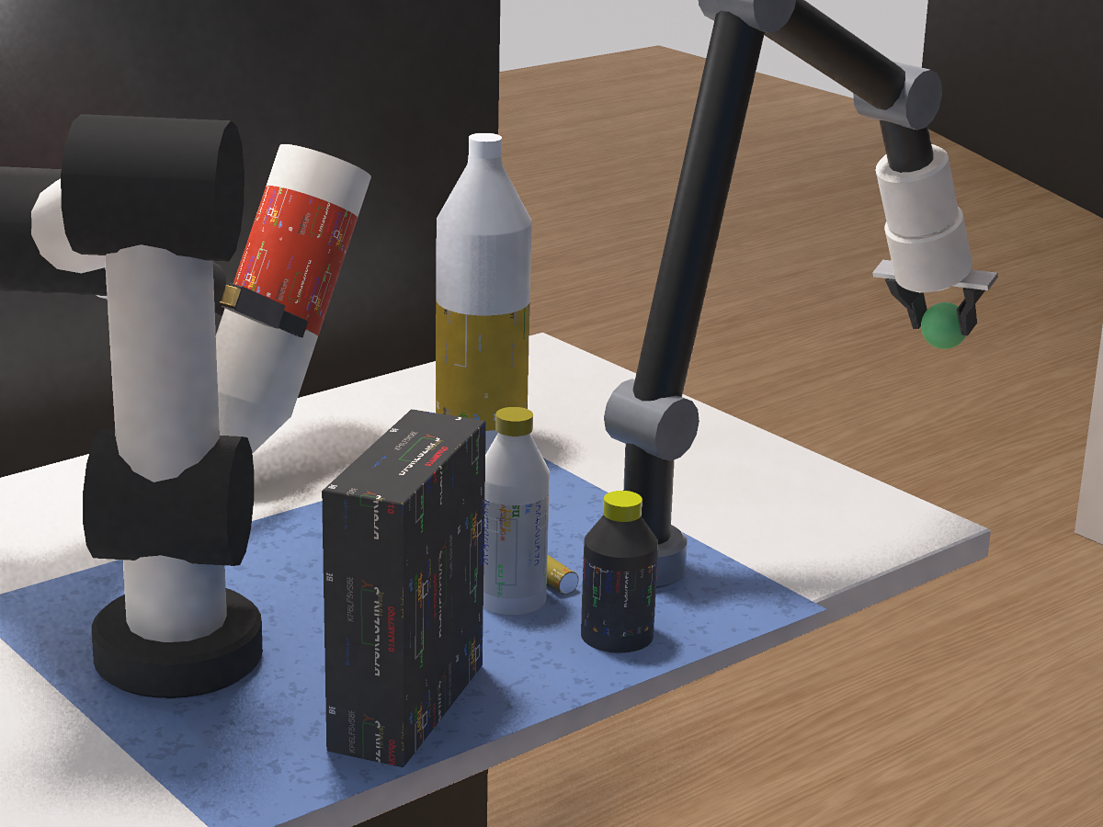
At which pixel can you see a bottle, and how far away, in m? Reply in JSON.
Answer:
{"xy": [289, 277], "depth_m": 1.851}

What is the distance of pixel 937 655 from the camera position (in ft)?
11.721

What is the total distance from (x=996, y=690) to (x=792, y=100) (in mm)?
4041

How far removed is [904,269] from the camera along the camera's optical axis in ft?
6.335

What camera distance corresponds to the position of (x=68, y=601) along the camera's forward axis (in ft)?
5.562

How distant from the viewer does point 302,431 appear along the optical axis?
2.033 meters

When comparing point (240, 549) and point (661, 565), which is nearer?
point (240, 549)

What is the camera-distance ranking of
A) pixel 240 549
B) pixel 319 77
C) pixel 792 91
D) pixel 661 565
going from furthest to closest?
pixel 792 91
pixel 319 77
pixel 661 565
pixel 240 549

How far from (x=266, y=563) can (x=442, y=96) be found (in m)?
0.678

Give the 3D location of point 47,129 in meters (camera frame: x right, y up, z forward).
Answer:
(-0.473, 0.267, 1.945)

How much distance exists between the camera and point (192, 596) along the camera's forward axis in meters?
1.557

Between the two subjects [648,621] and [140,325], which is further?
[648,621]

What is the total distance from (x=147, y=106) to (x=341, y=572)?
0.745 meters

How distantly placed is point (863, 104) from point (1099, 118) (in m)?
4.340

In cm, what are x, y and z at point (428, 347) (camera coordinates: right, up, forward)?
(-13.9, 7.4, 233.8)

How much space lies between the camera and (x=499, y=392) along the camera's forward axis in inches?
76.08

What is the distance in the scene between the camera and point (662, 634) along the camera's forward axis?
5.477ft

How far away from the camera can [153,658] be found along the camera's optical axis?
1.544 m
